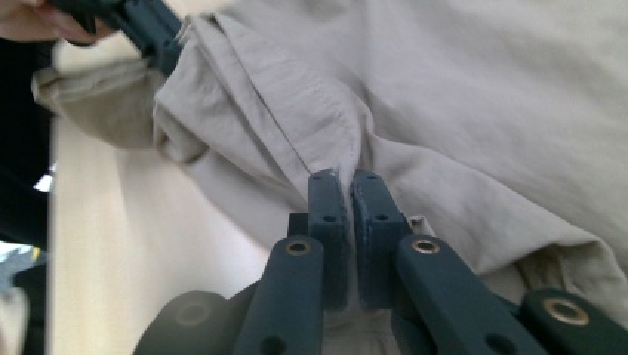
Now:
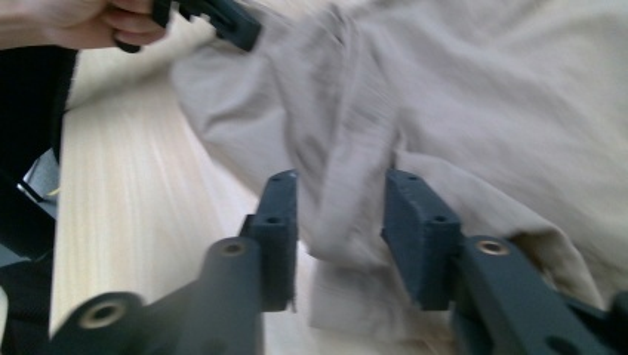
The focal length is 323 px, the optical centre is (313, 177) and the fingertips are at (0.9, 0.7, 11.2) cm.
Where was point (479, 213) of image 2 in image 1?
[490, 220]
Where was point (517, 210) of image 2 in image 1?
[542, 216]
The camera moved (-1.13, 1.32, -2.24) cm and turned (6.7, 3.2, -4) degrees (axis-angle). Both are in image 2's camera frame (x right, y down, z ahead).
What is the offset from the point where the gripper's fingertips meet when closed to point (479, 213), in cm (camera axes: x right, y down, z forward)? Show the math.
Same point in image 1: (490, 220)
Lens distortion: small
Corrected for the turn = (490, 220) rotated by (-6.7, -3.2, 4) degrees = (467, 269)
Parallax in y = 269 - 213 = 56 px
Pixels from centre = 269 - 177 = 92 px
Depth = (focal length × move down - pixels from centre × move ahead) / parallax = (323 × 1.32 - 92 × (-2.24)) / 56 = (426.36 - (-206.08)) / 56 = 632.44 / 56 = 11.3 cm
Right of the camera = (x - centre x) × depth / focal length = (479 - 313) × 11.3 / 323 = 5.8 cm
Down from the camera = (y - centre y) × depth / focal length = (213 - 177) × 11.3 / 323 = 1.3 cm
From the fingertips = (right, down, depth) - fingertips = (5.8, 1.3, 11.3) - (0.9, 0.7, 11.2) = (4.9, 0.6, 0.1) cm
Between the fingers? maybe
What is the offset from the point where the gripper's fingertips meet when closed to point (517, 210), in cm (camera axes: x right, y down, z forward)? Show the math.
Same point in image 1: (542, 216)
Lens distortion: small
Corrected for the turn = (542, 216) rotated by (-6.7, -3.2, 4) degrees = (516, 268)
Parallax in y = 268 - 210 = 58 px
Pixels from centre = 268 - 177 = 91 px
Depth = (focal length × move down - pixels from centre × move ahead) / parallax = (323 × 1.32 - 91 × (-2.24)) / 58 = (426.36 - (-203.84)) / 58 = 630.2 / 58 = 10.9 cm
Right of the camera = (x - centre x) × depth / focal length = (517 - 313) × 10.9 / 323 = 6.9 cm
Down from the camera = (y - centre y) × depth / focal length = (210 - 177) × 10.9 / 323 = 1.1 cm
From the fingertips = (right, down, depth) - fingertips = (6.9, 1.1, 10.9) - (0.9, 0.7, 11.2) = (6.0, 0.4, -0.3) cm
Between the fingers? no
